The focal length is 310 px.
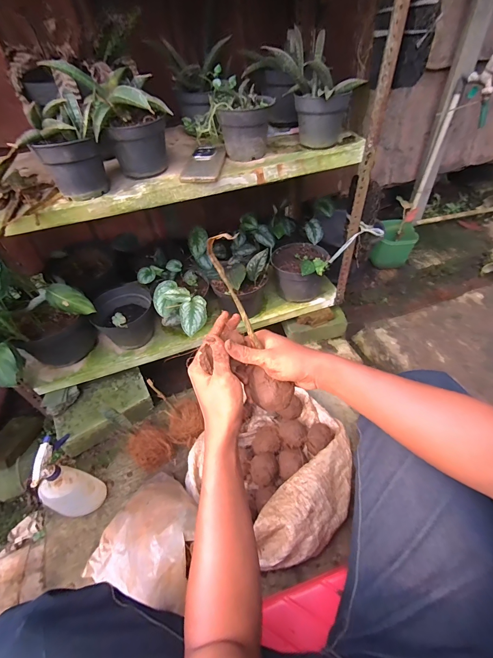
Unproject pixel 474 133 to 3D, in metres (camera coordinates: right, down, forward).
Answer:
(0.970, -0.828, 1.305)

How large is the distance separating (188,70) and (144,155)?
263 mm

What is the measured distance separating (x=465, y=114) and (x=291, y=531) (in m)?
1.612

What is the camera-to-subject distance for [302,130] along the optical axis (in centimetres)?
68.1

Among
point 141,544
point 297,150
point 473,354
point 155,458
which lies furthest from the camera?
point 473,354

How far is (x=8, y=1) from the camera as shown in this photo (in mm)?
681

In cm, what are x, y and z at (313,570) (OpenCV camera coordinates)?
(14.6, 52.6, 66.9)

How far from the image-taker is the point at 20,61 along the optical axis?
1.960 ft

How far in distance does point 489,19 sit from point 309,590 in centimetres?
157.5

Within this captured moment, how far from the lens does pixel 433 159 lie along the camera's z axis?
1249 mm

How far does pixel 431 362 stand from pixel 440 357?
1.77 inches

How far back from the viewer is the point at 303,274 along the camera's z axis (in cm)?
84.6

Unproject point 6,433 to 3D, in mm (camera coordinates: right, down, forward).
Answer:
(-694, 302, 888)

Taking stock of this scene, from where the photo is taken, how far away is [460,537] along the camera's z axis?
1.144 feet

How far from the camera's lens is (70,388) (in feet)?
2.911

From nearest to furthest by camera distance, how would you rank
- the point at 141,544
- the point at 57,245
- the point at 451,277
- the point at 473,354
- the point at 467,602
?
1. the point at 467,602
2. the point at 141,544
3. the point at 473,354
4. the point at 57,245
5. the point at 451,277

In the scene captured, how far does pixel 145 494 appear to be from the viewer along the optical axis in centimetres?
67.6

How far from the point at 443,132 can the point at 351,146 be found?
0.791 m

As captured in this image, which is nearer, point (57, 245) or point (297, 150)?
point (297, 150)

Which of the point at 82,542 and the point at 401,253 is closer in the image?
the point at 82,542

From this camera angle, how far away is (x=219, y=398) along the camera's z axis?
0.376 m

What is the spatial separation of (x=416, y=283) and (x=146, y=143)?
125.3cm

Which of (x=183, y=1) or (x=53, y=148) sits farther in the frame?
(x=183, y=1)
